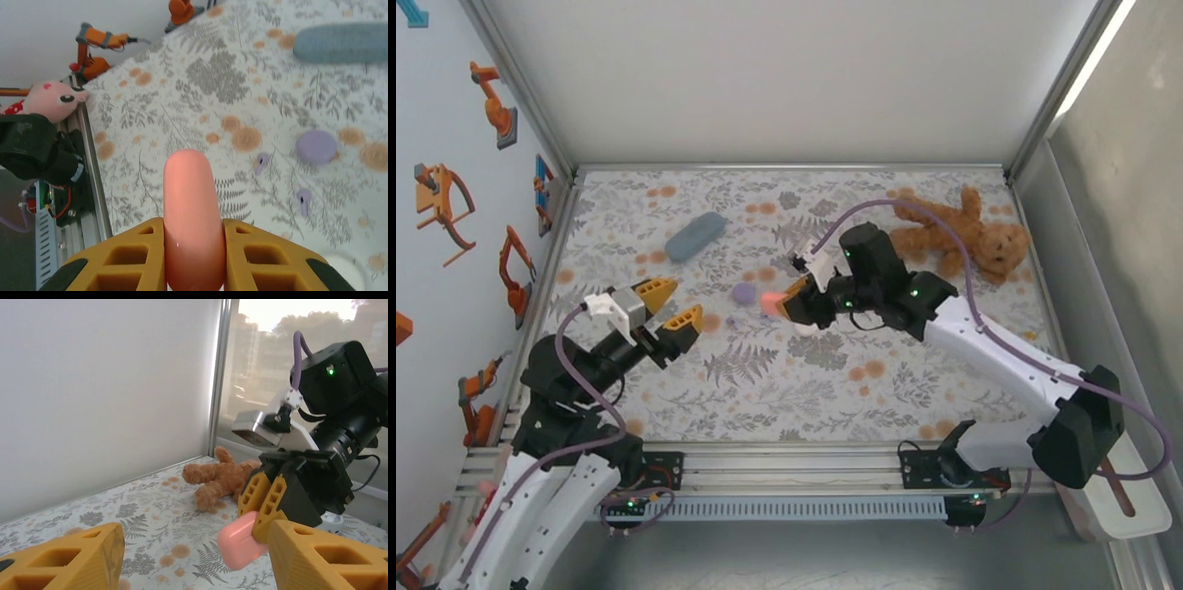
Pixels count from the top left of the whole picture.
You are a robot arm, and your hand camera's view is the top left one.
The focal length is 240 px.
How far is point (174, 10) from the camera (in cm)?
62.7
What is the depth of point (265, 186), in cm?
33.0
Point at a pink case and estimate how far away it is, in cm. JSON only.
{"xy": [188, 188], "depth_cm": 8.7}
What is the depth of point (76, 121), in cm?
53.4
